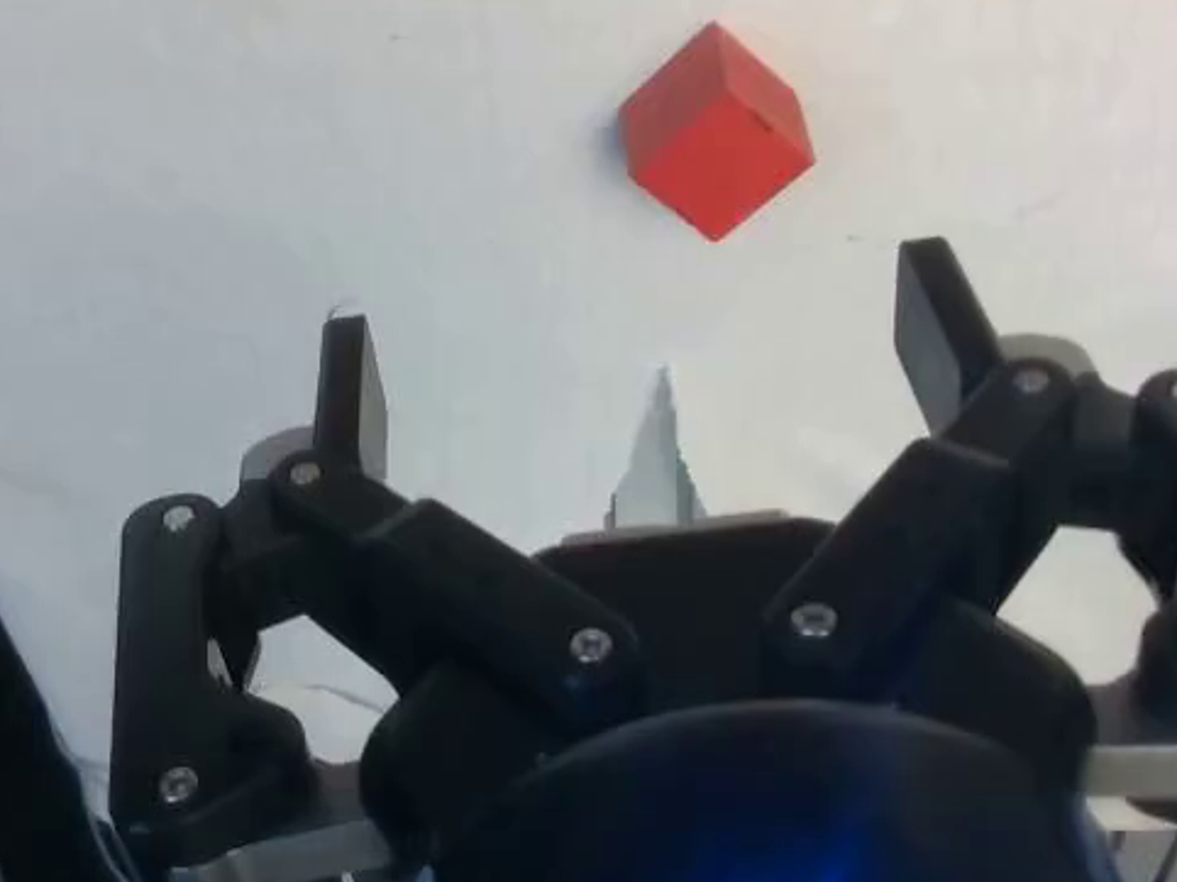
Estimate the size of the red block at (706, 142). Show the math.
Actual span ≈ 6.5 cm
Opposite edges: (652, 193), (777, 77)
Span in the image = √((777 - 652)² + (193 - 77)²) = 171 px
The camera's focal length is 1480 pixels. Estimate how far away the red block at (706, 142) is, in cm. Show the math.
Distance = focal length · actual span / span in the image = 1480 · 6.5 / 171 = 56.3 cm
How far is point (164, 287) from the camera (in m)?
0.664
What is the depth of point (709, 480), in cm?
74.8
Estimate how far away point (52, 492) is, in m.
0.764
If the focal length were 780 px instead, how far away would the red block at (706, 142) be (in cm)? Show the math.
Distance = focal length · actual span / span in the image = 780 · 6.5 / 171 = 29.6 cm
